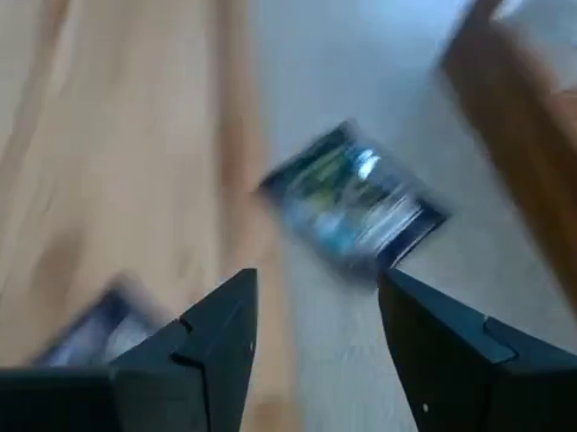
The depth of pixel <81, 90> minus the depth of pixel <488, 389> comes out to 14.5 centimeters.
Relative to the camera, pixel <547, 383> sits at a depth of 4.9 centimeters.
Pixel <10, 347> appears at a camera distance of 13.9 centimeters.
Pixel <120, 112> appears at a camera distance of 20.2 centimeters.
